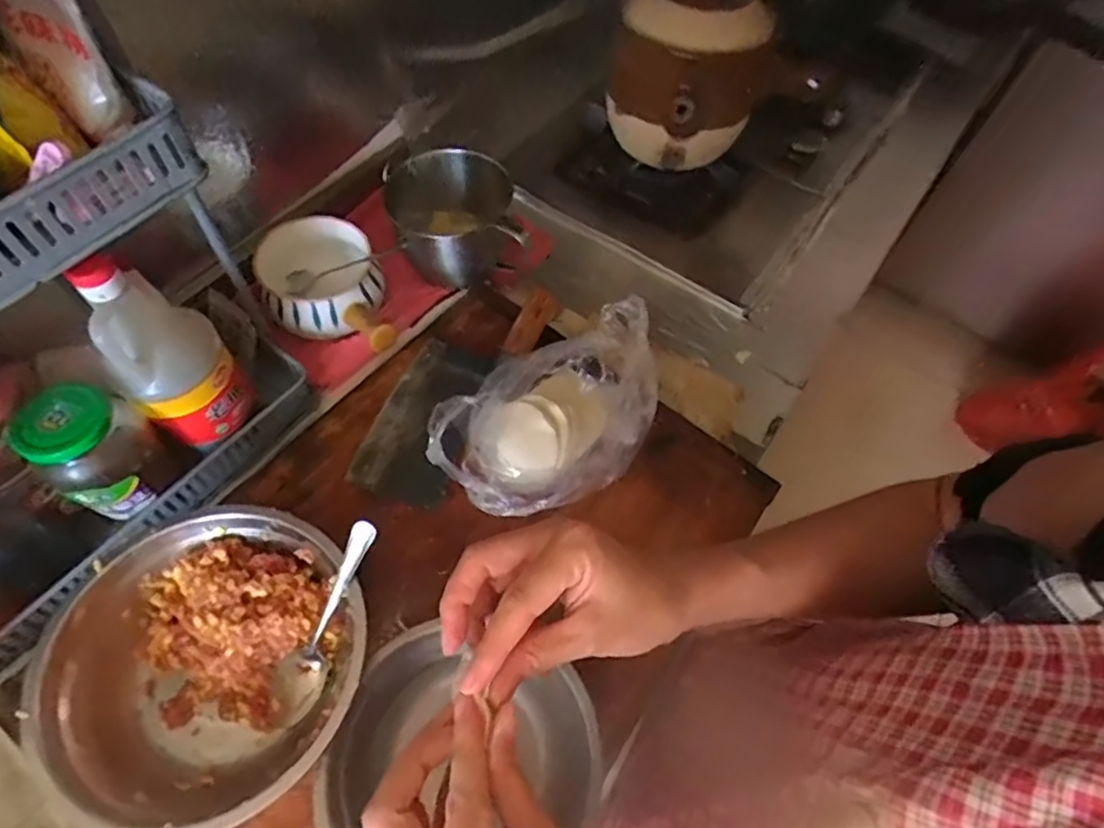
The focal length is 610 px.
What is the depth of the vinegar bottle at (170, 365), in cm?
49.8
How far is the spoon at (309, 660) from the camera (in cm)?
44.7
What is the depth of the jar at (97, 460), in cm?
48.7
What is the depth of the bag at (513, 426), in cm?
54.6
